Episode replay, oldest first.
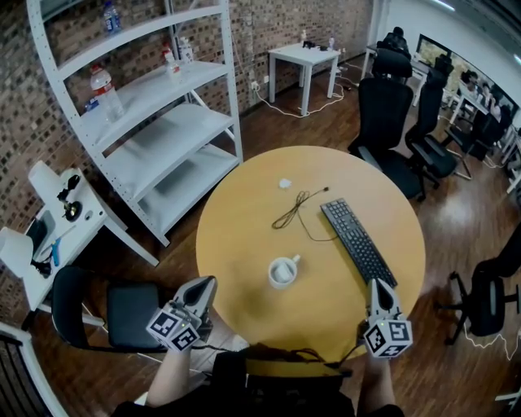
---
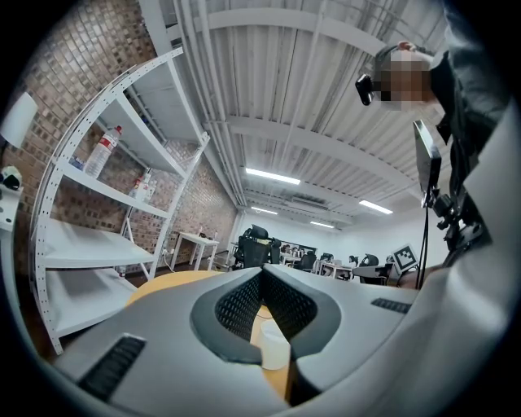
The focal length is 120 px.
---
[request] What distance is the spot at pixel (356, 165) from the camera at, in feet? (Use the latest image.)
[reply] 5.7 feet
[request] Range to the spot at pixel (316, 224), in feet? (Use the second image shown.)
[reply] 15.2 feet
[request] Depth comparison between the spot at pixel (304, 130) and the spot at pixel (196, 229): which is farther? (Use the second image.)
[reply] The spot at pixel (196, 229)
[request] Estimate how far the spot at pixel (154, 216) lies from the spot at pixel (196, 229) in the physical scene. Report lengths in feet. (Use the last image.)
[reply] 4.4 feet
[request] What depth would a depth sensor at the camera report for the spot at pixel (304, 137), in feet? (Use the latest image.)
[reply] 5.8 feet
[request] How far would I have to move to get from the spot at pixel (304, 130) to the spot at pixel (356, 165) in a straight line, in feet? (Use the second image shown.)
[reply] 3.5 feet
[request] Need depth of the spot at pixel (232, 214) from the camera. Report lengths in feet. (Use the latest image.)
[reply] 17.2 feet
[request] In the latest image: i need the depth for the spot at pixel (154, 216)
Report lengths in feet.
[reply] 4.5 feet
